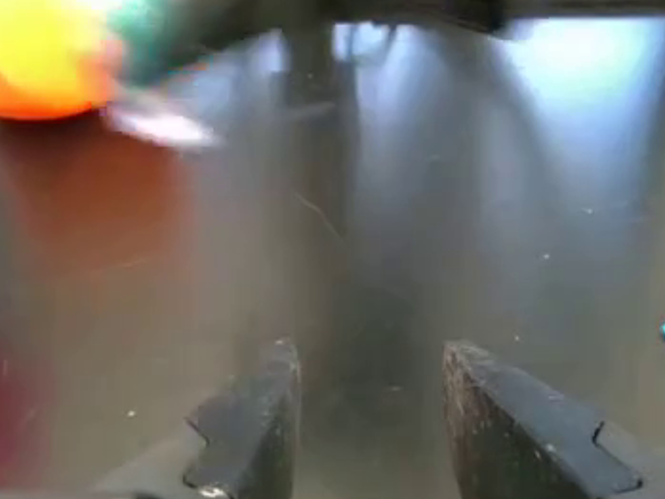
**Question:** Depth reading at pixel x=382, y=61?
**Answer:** 48.5 cm

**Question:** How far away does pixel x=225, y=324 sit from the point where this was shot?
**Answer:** 29.3 cm

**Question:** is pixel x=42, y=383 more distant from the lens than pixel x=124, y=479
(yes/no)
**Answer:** Yes

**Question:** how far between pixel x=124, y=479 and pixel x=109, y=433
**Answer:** 21.1 cm

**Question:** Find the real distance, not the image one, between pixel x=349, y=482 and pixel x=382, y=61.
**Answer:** 34.5 cm

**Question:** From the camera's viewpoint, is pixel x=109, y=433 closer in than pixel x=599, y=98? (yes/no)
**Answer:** Yes

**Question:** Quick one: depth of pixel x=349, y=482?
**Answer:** 23.4 cm

